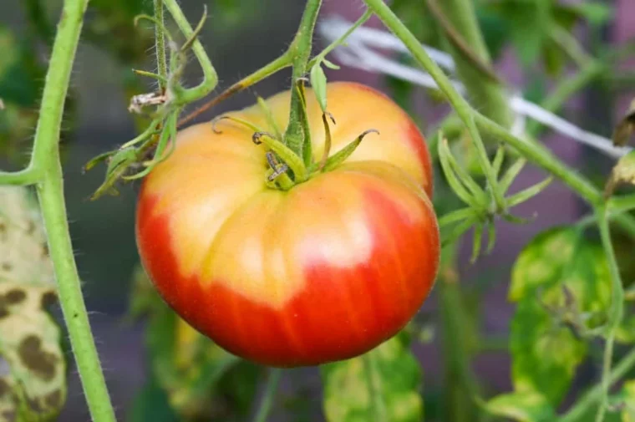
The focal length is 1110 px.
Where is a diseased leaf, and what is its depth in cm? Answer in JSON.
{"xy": [555, 309], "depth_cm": 40.4}
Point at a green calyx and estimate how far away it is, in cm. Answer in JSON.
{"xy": [287, 158], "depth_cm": 30.3}
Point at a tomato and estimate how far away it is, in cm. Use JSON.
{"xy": [294, 236], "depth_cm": 29.5}
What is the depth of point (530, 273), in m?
0.424
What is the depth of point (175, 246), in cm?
30.3
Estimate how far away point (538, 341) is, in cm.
42.2
